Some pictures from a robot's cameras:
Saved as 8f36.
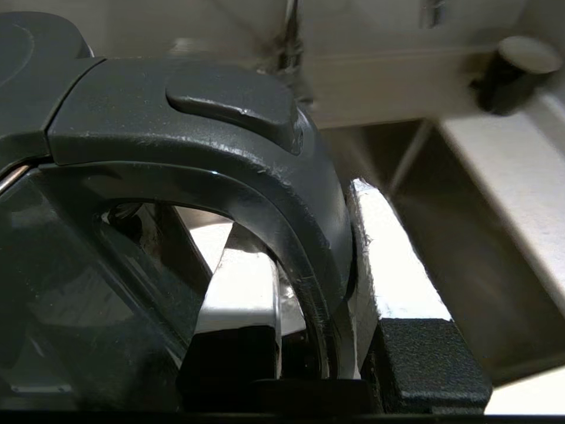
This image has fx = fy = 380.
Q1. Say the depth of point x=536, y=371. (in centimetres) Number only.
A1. 42.0

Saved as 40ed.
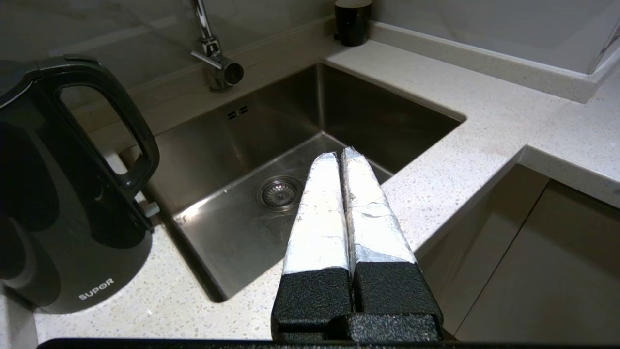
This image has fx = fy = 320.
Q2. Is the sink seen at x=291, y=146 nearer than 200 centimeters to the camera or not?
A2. Yes.

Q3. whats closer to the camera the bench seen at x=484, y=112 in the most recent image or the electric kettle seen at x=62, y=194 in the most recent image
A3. electric kettle

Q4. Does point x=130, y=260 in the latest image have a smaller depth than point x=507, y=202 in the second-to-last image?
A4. Yes.

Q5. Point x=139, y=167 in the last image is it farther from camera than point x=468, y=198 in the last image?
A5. No.

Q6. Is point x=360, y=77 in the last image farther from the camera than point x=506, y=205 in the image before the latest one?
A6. Yes.

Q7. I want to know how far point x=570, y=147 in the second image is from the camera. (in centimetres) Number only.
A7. 47.0

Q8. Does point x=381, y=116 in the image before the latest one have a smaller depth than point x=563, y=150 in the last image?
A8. No.

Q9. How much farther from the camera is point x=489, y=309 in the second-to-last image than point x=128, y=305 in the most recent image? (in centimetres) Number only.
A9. 22.1

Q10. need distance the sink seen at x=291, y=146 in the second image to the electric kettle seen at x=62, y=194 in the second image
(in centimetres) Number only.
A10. 60.4

